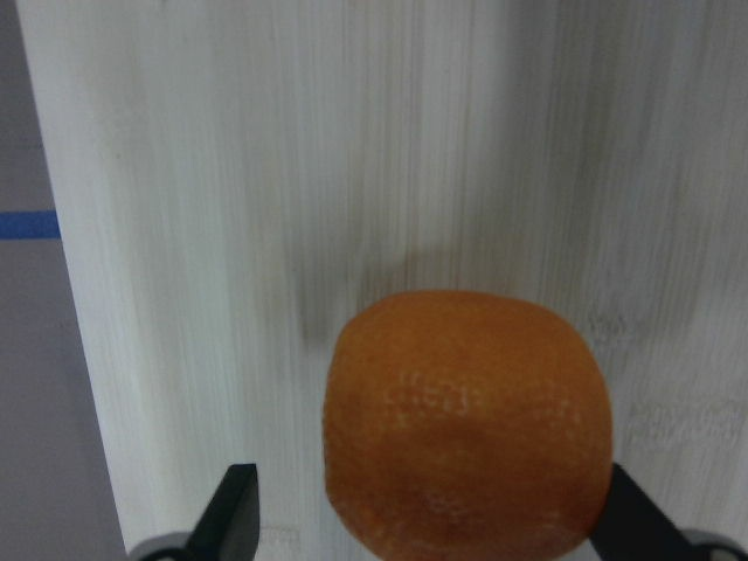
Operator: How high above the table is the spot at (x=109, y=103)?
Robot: 0.0 cm
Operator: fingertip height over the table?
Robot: 2.9 cm
